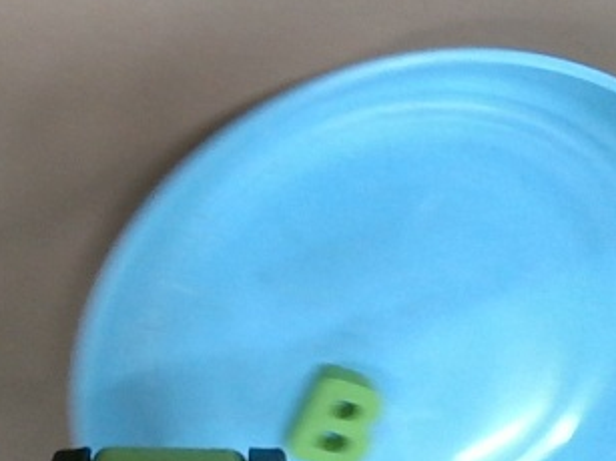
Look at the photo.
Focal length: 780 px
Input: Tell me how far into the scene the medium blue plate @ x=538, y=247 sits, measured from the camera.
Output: I'd estimate 23.8 centimeters.
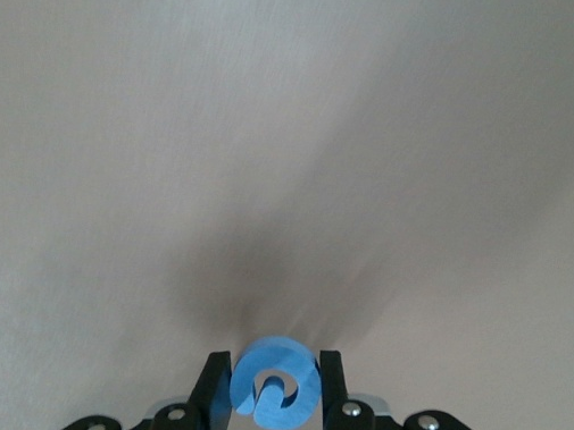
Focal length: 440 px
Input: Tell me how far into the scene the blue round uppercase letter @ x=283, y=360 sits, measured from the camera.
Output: I'd estimate 15.0 centimeters.
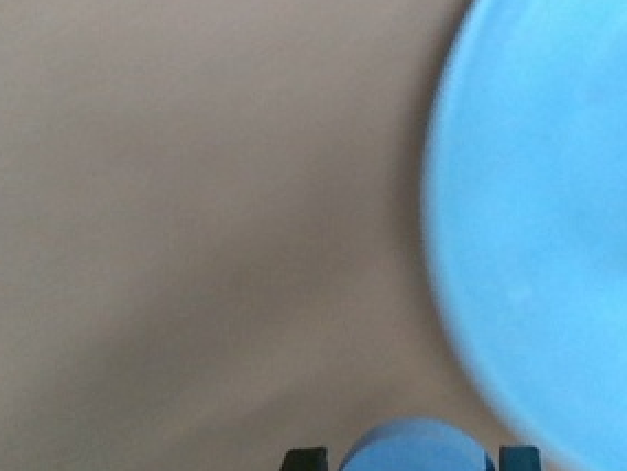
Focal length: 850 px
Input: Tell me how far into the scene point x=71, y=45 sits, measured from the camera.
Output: I'd estimate 21.5 centimeters.
